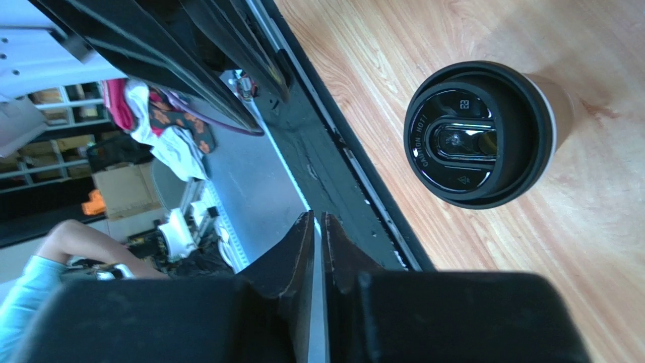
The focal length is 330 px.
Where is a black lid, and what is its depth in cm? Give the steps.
Location: (477, 140)
Edges: (404, 138), (551, 131)
Size in pixels = √((551 - 404)² + (138 - 131)²) = 147 px
Real size ≈ 8.1 cm
Distance = focal length × real size / size in pixels = 330 × 8.1 / 147 = 18.2 cm
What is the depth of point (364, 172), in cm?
42.1
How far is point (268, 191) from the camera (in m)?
0.61
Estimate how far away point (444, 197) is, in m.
0.21
